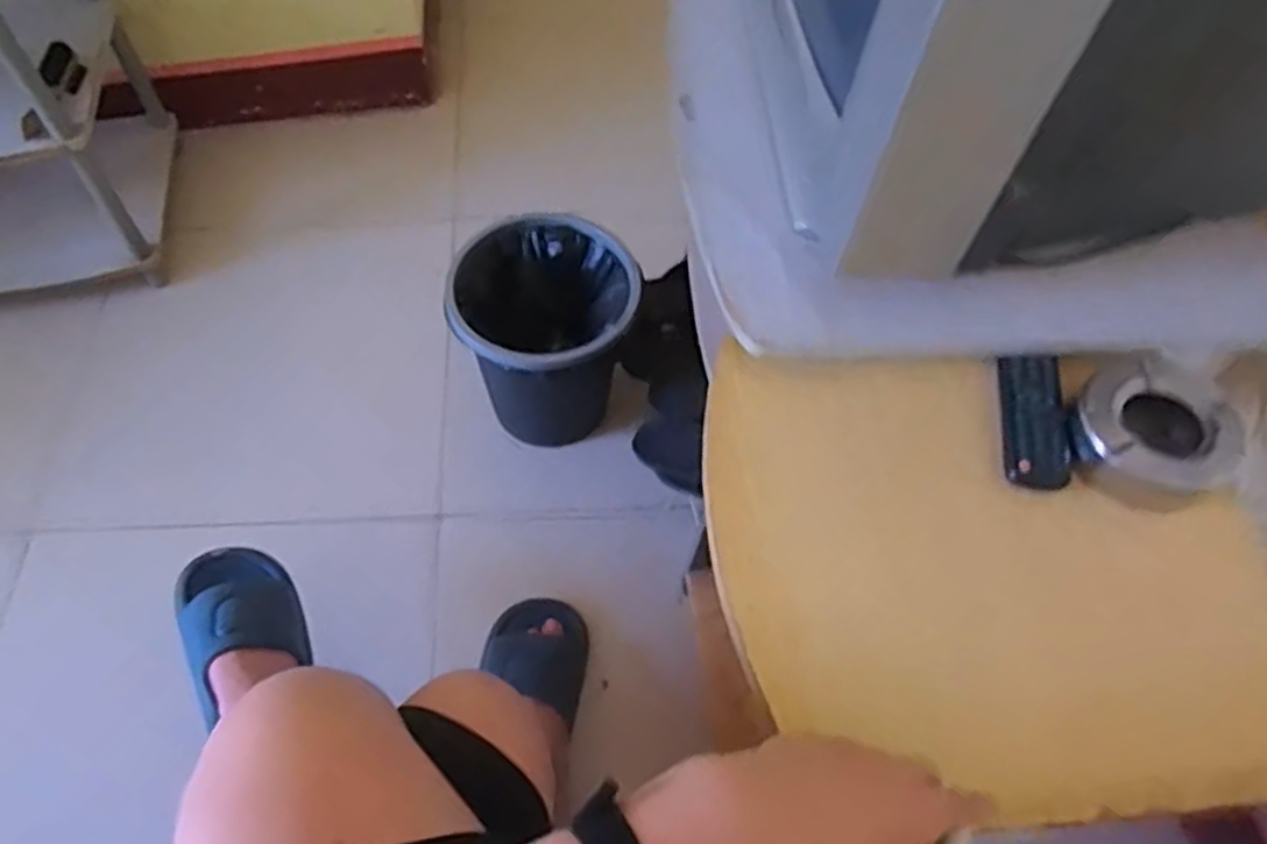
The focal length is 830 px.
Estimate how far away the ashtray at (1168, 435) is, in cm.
62.4
